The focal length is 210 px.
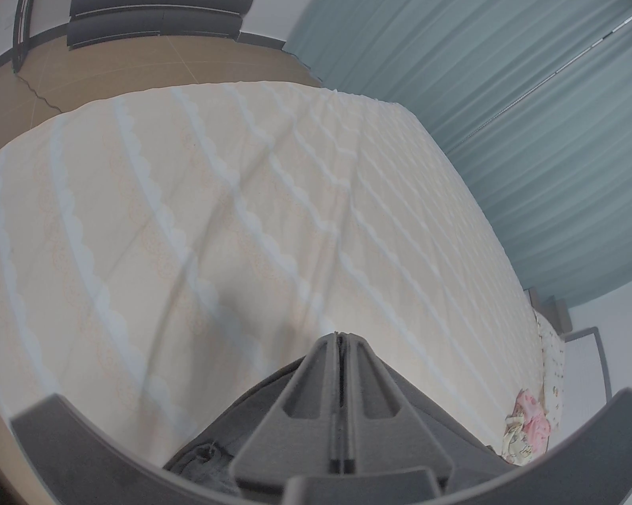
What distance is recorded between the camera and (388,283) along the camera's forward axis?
26.8 centimetres

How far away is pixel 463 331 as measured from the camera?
330mm

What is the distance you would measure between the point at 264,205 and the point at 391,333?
0.213 metres

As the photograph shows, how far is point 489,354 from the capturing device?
365mm

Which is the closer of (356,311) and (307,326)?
(307,326)

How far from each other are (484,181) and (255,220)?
4.839 feet

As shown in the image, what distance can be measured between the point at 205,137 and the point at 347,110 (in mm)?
357

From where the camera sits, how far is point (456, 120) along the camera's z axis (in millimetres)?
943

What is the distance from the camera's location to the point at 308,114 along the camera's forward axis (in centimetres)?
32.5

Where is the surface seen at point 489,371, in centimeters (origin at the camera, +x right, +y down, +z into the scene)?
(38.5, 28.9, 34.0)

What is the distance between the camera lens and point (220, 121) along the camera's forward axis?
0.707 feet

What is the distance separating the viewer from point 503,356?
41.3 cm

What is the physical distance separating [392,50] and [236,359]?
5.499 feet

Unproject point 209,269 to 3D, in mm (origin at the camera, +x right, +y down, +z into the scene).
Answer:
(-91, 15, 167)

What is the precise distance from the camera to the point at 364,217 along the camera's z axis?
29.5 cm

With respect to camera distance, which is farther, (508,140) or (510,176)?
(510,176)

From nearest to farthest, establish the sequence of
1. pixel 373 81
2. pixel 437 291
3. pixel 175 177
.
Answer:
pixel 175 177 < pixel 437 291 < pixel 373 81

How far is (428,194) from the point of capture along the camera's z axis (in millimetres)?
477

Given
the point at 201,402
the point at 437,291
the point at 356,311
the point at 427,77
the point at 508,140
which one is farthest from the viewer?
the point at 427,77

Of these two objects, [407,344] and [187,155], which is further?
[407,344]

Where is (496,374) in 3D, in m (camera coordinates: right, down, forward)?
(0.431, 0.318, 0.356)

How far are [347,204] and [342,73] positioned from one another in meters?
1.589

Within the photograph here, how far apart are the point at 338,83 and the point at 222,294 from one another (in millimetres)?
1752
